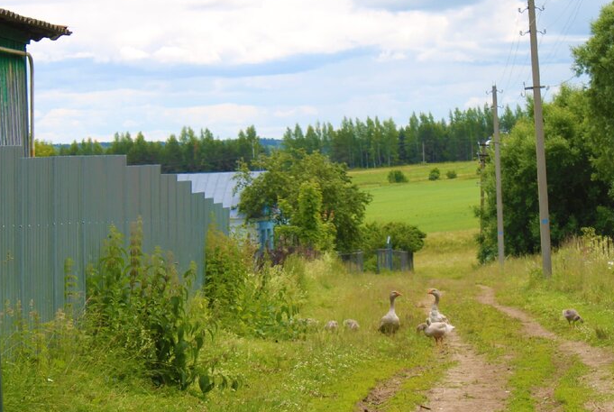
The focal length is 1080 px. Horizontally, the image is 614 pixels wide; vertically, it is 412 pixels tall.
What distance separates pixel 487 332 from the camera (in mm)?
20238

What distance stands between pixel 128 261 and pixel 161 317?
1250mm

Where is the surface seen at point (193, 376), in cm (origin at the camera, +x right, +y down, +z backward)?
(-127, 191, -1209)

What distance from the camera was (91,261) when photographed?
501 inches

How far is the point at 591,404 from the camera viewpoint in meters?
12.0

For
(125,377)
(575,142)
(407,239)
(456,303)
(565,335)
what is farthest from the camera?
(407,239)

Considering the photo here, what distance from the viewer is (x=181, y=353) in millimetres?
11981

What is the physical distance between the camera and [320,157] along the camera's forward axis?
55.3 metres

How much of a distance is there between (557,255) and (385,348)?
17.9m

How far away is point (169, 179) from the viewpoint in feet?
51.7

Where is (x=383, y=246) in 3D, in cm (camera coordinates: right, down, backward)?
(464, 246, -6506)

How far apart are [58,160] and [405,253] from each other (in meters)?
44.7

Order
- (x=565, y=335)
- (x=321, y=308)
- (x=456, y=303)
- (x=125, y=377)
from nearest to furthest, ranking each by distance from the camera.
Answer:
(x=125, y=377), (x=565, y=335), (x=321, y=308), (x=456, y=303)

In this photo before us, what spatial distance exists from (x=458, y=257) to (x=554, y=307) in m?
46.3

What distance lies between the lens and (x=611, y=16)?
36.1 m

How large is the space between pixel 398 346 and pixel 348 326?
52.3 inches

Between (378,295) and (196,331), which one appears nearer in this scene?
(196,331)

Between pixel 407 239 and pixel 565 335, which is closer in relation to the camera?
pixel 565 335

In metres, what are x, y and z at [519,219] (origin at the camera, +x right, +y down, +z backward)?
(10.25, 0.65, -51.47)

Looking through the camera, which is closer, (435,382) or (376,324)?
(435,382)

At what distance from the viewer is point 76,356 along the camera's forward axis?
11242 mm

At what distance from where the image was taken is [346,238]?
5426 centimetres

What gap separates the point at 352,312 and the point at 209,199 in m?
4.83
